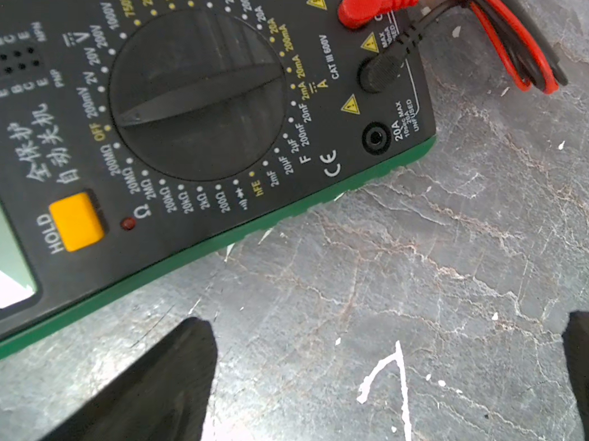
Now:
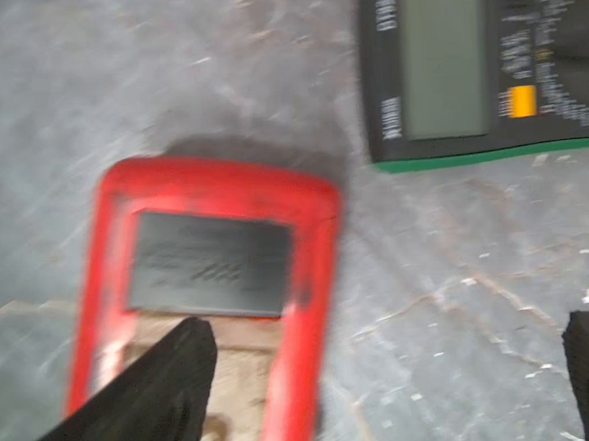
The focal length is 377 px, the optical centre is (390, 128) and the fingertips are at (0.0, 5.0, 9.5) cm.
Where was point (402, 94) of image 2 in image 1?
out of view
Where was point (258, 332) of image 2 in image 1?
out of view
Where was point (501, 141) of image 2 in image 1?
[74, 290]
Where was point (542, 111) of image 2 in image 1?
[133, 218]
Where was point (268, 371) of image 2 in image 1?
out of view
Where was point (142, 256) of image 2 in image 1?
out of view
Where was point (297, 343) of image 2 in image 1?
out of view
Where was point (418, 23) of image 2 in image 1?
out of view
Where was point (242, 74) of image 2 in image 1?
out of view
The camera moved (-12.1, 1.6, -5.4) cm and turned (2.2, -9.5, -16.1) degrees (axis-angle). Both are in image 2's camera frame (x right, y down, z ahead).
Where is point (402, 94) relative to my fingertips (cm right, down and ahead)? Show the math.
Same point in image 1: out of view, so can't triangulate
Depth ≈ 15.4 cm
Right of the camera = (x − centre x) × depth / focal length = (402 − 390) × 15.4 / 377 = 0.5 cm
Down from the camera = (y − centre y) × depth / focal length = (94 − 128) × 15.4 / 377 = -1.4 cm
From the fingertips = (right, down, depth) − fingertips = (0.5, -1.4, 15.4) − (0.0, 5.0, 9.5) = (0.5, -6.4, 5.9) cm
Between the fingers? no
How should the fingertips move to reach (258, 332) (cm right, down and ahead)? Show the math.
Same point in image 1: out of view, so can't triangulate
Depth ≈ 13.9 cm
Right of the camera ≈ -4.9 cm
Down from the camera ≈ 7.1 cm
From the fingertips = (right, down, depth) − fingertips = (-4.9, 7.1, 13.9) − (0.0, 5.0, 9.5) = (-4.9, 2.1, 4.4) cm
Between the fingers? no
